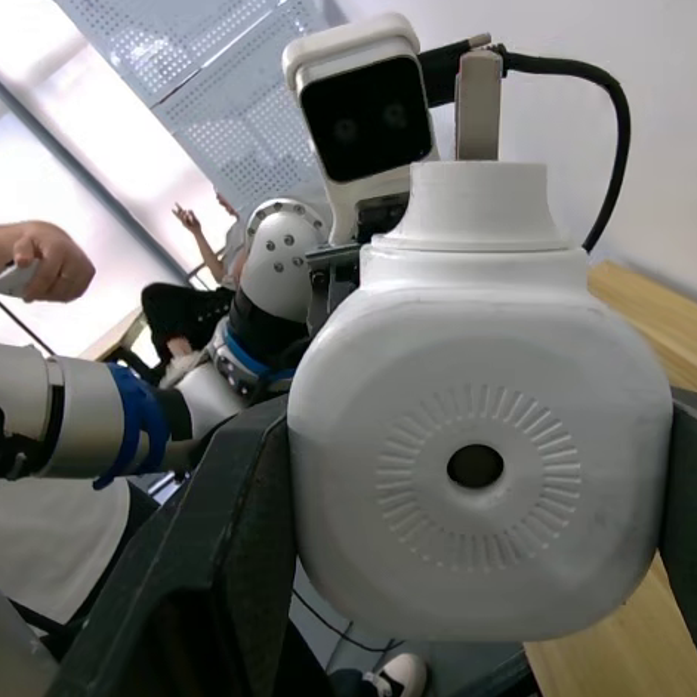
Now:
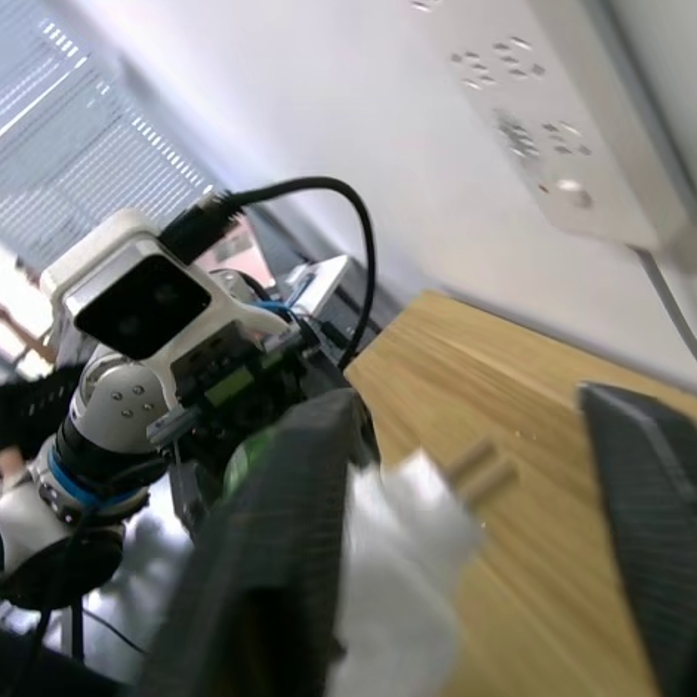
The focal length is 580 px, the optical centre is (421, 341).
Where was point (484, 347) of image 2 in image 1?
[673, 332]
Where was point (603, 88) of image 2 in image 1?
out of view
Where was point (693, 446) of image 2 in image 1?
on the gripper
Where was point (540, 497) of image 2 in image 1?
out of view
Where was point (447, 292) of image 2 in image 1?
[632, 267]
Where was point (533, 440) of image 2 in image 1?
out of view
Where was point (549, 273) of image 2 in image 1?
out of view
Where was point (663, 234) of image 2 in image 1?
out of view
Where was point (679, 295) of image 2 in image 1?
out of view
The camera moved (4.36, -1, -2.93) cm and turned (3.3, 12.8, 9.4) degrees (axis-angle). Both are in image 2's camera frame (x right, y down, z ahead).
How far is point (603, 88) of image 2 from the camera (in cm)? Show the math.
In image 1: out of view, so can't triangulate
Estimated depth ≈ 22.3 cm
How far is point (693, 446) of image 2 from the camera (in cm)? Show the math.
In image 1: it moves with the camera, so can't triangulate
Estimated depth ≈ 7.5 cm
